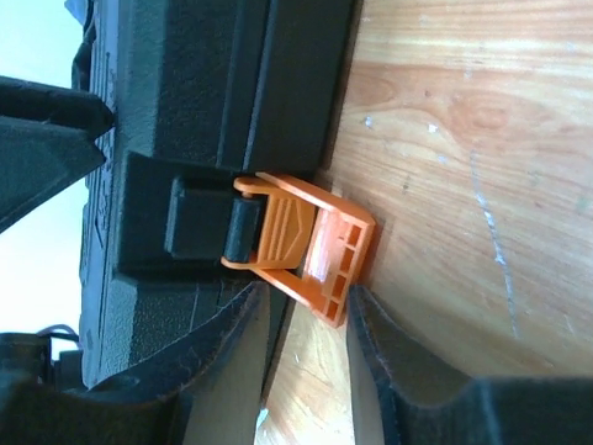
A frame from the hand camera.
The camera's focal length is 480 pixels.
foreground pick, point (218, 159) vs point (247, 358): Point (247, 358)
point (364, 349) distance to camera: 9.2 centimetres
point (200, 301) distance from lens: 16.7 centimetres
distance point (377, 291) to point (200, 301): 6.3 centimetres
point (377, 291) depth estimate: 14.3 centimetres
